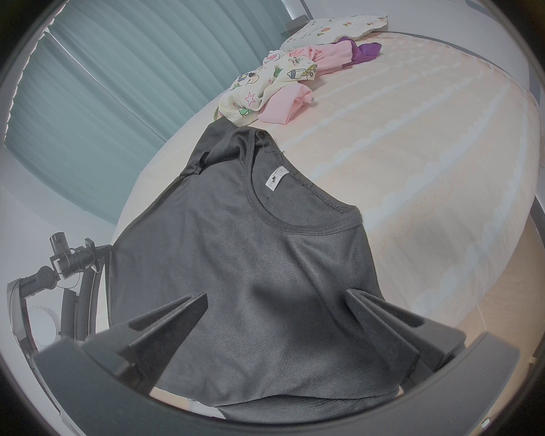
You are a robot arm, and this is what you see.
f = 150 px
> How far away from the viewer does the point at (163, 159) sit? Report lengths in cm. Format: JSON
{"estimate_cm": 63.4}
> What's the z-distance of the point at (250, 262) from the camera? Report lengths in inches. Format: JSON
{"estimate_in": 5.7}
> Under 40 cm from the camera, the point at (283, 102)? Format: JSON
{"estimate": true}
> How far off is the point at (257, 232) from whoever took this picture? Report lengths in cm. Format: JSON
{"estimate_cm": 15.7}
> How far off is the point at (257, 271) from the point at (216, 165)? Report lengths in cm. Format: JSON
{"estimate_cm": 21.5}
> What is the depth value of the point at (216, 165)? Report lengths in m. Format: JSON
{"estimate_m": 0.264}
